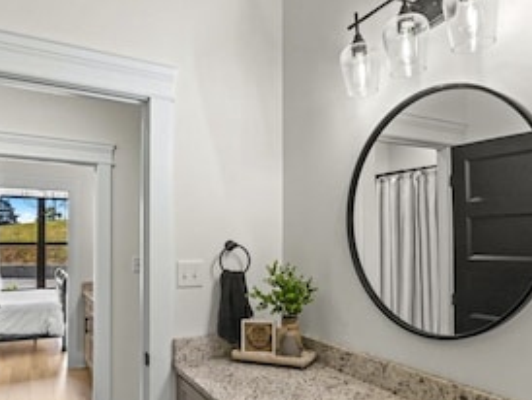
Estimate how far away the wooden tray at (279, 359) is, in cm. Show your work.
Edge pixels: (230, 358), (316, 359)
Physical span ≈ 36.5 cm
Apparent span = √((316 − 230)² + (359 − 358)²) = 86 px
Focal length ≈ 460 px
Depth = focal length × physical span / apparent span = 460 × 36.5 / 86 = 195.2 cm
